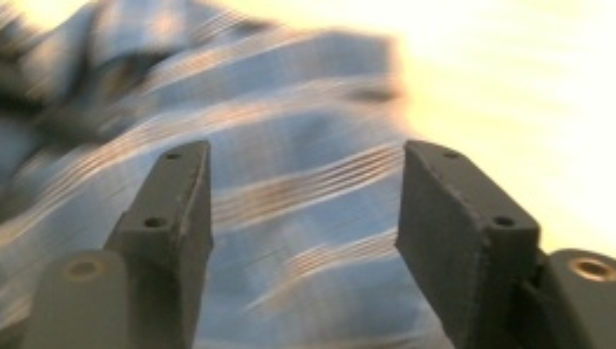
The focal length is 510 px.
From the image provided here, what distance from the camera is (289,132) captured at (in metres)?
0.21

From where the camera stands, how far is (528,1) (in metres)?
0.31

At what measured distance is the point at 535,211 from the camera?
0.716ft

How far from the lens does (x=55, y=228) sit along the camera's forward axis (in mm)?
170

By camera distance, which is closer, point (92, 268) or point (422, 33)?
point (92, 268)

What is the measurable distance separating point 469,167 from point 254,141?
121 mm

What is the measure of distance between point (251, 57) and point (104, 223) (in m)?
0.10

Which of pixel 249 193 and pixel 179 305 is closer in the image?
pixel 179 305

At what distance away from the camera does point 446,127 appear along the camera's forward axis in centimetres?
25.0

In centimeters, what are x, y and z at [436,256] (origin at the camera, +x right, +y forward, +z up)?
(2.2, 9.3, -1.4)

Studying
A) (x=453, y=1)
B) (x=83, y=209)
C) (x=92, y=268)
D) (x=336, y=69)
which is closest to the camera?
(x=92, y=268)

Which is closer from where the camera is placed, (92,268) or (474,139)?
(92,268)

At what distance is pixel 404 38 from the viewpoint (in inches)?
11.64

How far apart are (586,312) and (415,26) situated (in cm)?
26.1

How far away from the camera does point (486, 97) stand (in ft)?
0.86

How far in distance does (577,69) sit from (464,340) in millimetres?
235

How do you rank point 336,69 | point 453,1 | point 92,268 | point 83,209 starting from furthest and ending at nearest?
point 453,1
point 336,69
point 83,209
point 92,268

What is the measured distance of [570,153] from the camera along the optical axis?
0.24 m

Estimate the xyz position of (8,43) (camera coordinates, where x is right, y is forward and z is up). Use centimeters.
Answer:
(-12.1, 19.2, 5.3)

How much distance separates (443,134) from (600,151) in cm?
6.7

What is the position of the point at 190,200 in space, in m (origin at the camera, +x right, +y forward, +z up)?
(-0.019, 0.083, -0.004)

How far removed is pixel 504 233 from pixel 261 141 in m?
0.14

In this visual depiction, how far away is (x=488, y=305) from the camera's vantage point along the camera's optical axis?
0.08 metres
